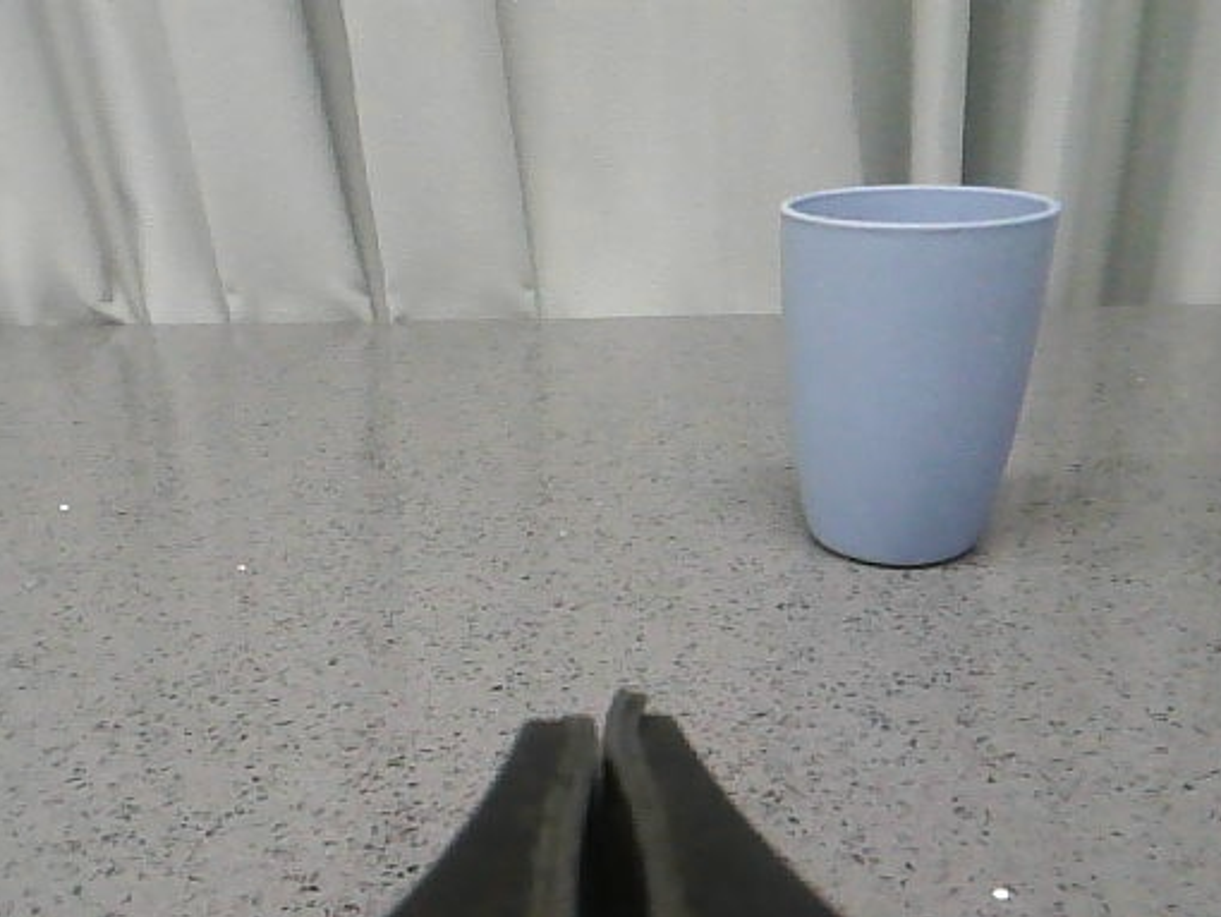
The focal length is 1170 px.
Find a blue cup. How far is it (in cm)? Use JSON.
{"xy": [918, 369], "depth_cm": 32.7}
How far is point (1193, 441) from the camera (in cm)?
45.8
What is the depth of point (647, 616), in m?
0.338
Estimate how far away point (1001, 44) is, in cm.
65.1
